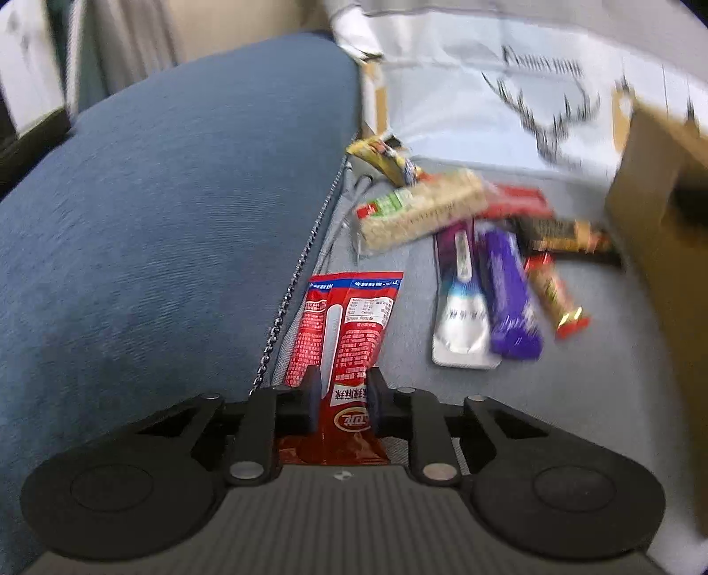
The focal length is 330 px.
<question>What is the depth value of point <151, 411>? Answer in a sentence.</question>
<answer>Its depth is about 8.2 cm.</answer>
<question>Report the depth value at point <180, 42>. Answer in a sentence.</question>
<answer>Point <180, 42> sits about 55.7 cm away.</answer>
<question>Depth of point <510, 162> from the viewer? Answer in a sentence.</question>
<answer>Its depth is about 34.1 cm.</answer>
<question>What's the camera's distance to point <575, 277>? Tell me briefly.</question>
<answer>Depth: 21.8 cm.</answer>
